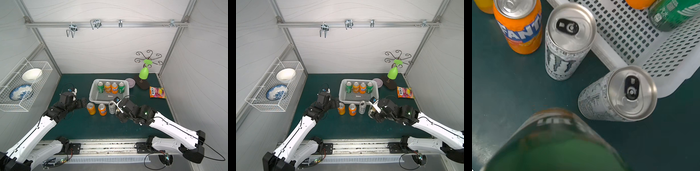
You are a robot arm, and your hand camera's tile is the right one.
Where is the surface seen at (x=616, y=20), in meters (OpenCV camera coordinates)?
(0.060, -0.127, 0.378)

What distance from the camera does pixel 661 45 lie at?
37.2cm

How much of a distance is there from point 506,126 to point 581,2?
0.277 metres

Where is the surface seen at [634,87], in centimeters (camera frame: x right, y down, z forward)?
(4.9, 0.2, 19.5)

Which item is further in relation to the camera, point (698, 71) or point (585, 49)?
point (698, 71)

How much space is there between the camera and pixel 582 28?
0.633ft

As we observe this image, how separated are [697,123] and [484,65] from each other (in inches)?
16.77

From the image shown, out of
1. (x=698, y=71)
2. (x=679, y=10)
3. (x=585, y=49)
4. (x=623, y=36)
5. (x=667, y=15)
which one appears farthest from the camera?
(x=698, y=71)

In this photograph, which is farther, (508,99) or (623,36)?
(623,36)

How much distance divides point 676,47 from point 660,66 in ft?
0.145

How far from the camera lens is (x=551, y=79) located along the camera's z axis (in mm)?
319

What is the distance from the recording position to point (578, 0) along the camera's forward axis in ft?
1.183

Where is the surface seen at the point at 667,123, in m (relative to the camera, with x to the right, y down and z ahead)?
(0.151, 0.068, 0.369)

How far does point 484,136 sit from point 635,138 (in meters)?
0.275

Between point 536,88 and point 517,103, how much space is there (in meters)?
0.044

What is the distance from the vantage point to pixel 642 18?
1.282 ft

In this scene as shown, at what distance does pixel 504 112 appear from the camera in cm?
28.4

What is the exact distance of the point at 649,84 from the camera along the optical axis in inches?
8.00

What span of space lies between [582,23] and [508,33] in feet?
0.355

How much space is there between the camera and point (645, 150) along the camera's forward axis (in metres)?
0.346

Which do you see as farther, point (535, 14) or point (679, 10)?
point (679, 10)

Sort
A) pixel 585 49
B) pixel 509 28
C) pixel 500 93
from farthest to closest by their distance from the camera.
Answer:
pixel 500 93 → pixel 509 28 → pixel 585 49

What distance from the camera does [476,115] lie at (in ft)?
0.882
